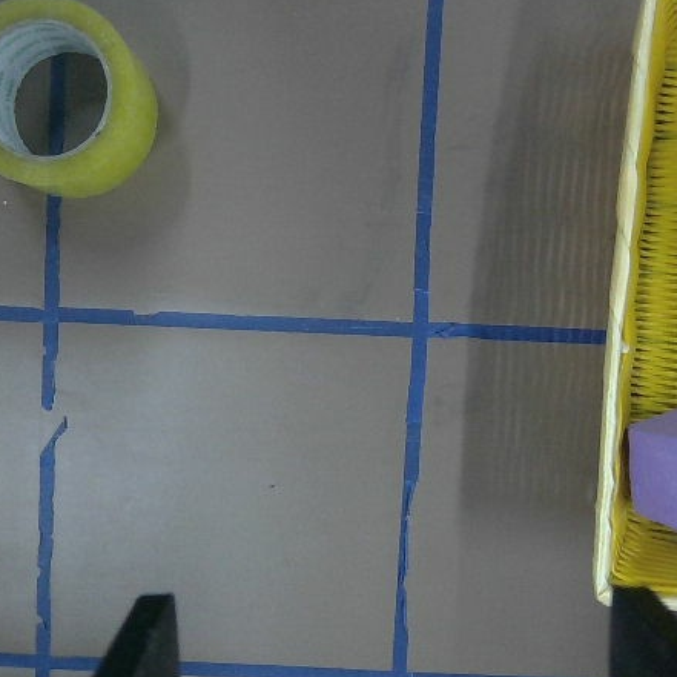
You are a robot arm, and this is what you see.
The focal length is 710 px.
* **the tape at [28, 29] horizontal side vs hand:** left
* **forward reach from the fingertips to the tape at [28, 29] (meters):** 0.280
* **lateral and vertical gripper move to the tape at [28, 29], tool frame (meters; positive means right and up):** (-0.196, 0.219)
